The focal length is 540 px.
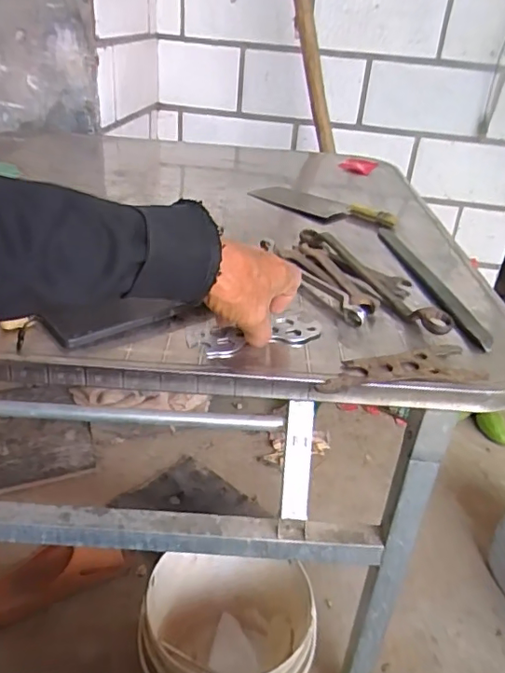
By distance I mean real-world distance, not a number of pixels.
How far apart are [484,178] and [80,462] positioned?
1.167 meters

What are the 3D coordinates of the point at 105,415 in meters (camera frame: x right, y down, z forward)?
(-0.152, 0.082, 0.561)

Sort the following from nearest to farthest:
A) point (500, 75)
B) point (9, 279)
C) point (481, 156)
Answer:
point (9, 279)
point (500, 75)
point (481, 156)

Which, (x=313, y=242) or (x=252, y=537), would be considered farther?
(x=313, y=242)

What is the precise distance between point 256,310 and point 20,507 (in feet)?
1.153

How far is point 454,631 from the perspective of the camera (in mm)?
831

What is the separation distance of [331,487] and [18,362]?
0.790 metres

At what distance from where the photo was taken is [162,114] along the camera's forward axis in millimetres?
1426

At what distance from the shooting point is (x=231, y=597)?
2.718 ft

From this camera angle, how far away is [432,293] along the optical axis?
584mm

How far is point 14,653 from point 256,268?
2.271 feet

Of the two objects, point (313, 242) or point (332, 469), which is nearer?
point (313, 242)

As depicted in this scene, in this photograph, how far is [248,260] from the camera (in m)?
0.414

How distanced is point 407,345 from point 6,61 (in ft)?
3.400

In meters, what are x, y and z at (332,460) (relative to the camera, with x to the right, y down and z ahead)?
(0.170, 0.265, 1.151)

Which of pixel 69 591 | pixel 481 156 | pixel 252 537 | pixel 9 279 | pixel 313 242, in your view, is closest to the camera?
pixel 9 279

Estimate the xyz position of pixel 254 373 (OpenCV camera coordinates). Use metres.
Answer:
(0.002, 0.030, 0.448)

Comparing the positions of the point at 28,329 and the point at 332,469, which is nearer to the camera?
the point at 28,329

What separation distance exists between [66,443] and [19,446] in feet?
0.309

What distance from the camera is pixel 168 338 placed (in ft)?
1.595

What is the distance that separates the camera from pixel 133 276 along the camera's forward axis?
0.372 m

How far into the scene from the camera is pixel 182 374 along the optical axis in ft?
1.449

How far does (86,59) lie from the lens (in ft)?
3.493
